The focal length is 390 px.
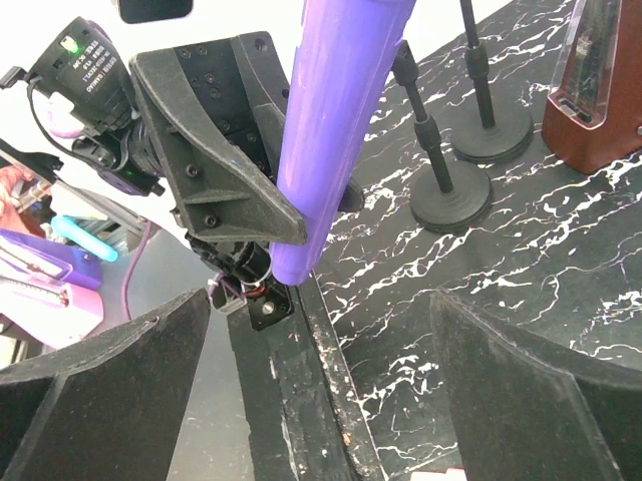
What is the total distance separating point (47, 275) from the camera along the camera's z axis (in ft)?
2.553

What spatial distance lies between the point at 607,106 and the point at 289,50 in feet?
1.631

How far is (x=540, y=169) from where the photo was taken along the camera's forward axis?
49.7 cm

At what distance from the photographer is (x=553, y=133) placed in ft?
1.593

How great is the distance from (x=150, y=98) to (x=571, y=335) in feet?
1.386

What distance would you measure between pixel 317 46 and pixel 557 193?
17.78 inches

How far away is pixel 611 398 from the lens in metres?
0.057

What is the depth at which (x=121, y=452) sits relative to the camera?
85 mm

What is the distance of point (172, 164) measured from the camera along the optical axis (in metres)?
0.206

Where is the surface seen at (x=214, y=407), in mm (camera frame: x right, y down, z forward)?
(-150, 227, 546)

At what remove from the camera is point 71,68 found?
23.5cm

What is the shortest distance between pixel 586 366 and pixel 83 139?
1.305 ft

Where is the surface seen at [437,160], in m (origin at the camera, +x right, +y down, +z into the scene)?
(0.140, -0.101, 0.473)

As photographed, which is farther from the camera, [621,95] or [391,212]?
[391,212]

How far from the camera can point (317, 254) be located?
0.218 meters

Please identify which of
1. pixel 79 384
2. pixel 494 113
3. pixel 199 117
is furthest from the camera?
pixel 494 113

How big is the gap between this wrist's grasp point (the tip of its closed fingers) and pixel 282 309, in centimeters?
43.3

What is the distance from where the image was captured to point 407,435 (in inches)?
16.34

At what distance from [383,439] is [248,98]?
1.216 ft

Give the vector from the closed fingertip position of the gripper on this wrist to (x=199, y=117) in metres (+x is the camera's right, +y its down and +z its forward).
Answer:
(-0.059, -0.082, 0.044)

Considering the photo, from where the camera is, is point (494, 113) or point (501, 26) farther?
point (501, 26)

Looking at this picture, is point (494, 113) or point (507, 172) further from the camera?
point (494, 113)

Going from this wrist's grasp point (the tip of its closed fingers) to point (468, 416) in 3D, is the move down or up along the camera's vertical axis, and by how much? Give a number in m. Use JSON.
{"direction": "down", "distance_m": 0.029}

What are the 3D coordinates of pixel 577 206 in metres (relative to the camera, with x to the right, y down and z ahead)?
(0.297, -0.044, 0.452)

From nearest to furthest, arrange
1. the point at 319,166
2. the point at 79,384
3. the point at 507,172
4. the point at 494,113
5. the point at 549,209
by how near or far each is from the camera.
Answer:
the point at 79,384
the point at 319,166
the point at 549,209
the point at 507,172
the point at 494,113

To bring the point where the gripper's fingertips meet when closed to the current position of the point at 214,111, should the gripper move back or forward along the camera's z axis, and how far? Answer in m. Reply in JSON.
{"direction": "forward", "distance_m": 0.073}

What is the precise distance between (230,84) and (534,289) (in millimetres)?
379
